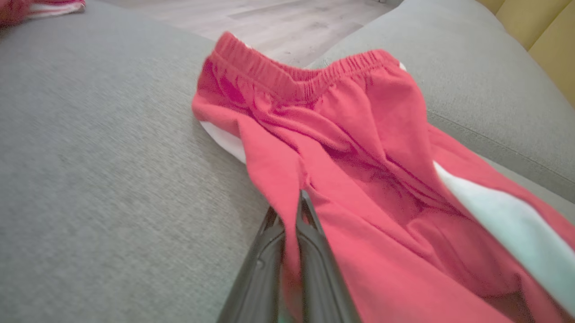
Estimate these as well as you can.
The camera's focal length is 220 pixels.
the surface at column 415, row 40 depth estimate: 45.3 cm
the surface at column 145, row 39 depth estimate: 23.9 cm
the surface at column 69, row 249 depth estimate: 9.1 cm
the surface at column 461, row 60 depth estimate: 41.7 cm
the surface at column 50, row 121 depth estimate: 13.4 cm
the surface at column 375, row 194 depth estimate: 12.4 cm
